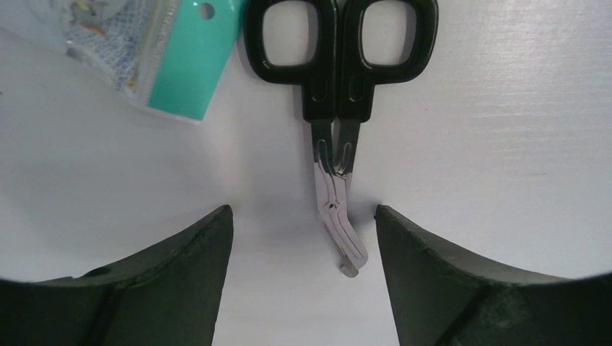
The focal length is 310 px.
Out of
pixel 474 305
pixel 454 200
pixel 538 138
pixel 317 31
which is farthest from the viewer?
pixel 454 200

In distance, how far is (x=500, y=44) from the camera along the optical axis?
10.5 centimetres

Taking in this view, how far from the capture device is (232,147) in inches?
5.13

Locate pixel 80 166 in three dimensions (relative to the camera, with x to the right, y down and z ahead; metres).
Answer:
(-0.101, -0.004, 0.136)

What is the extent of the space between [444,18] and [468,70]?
0.02 meters

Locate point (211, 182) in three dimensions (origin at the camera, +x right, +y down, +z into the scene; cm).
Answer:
(-4.4, 0.3, 14.1)

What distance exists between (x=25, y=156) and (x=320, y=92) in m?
0.13

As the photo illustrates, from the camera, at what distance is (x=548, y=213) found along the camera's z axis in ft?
0.50

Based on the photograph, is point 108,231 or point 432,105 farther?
point 108,231

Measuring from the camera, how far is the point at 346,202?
14.7cm

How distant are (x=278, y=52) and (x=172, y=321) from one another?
0.288 feet

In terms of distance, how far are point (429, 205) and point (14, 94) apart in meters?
0.18

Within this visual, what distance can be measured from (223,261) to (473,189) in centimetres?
11.6

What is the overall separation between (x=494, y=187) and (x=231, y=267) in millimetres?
143

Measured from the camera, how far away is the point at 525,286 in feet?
0.15

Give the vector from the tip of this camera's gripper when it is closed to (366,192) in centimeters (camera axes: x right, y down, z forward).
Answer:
(2.9, -1.0, -0.5)

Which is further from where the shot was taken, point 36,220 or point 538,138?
point 36,220

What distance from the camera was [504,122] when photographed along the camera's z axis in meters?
0.12

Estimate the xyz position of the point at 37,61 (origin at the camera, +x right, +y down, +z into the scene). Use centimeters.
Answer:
(-9.6, -4.0, 10.9)

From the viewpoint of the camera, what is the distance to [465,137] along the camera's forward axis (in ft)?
0.42

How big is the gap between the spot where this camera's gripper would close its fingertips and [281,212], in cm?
1.2

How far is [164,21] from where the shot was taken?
0.09 m

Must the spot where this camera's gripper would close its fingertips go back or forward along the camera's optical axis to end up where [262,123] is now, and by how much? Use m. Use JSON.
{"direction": "back", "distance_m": 0.026}

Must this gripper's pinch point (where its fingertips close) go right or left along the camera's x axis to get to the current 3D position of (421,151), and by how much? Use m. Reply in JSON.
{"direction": "right", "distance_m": 0.050}

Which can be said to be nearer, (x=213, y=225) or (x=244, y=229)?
(x=213, y=225)

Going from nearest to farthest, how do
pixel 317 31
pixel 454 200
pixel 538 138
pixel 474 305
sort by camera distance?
pixel 474 305
pixel 317 31
pixel 538 138
pixel 454 200

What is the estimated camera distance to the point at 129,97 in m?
0.10
